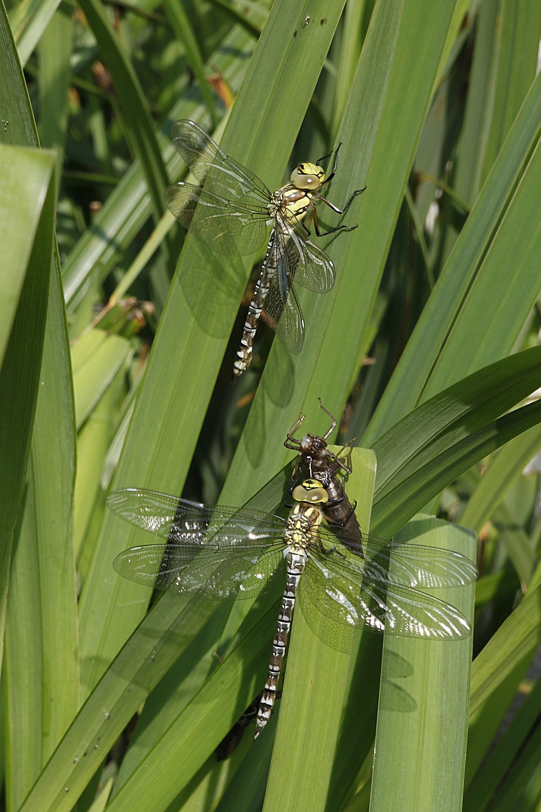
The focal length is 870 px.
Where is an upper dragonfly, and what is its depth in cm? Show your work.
Location: (248, 222)
Edges: (187, 120), (304, 339)
Size in the image = √((304 - 187)² + (339 - 120)²) = 248 px
Real size ≈ 6.7 cm
Depth = focal length × real size / size in the image = 870 × 6.7 / 248 = 23.5 cm
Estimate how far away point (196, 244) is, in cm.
20.9
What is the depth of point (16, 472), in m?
0.174
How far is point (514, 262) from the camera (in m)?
0.205
